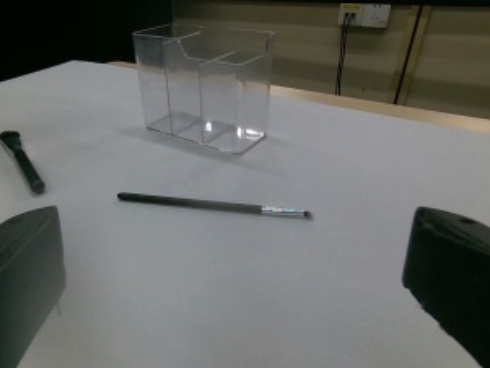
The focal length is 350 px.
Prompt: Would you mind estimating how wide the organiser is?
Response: 136 mm

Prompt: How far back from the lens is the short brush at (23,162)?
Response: 328 mm

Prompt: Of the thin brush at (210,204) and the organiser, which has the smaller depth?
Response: The thin brush

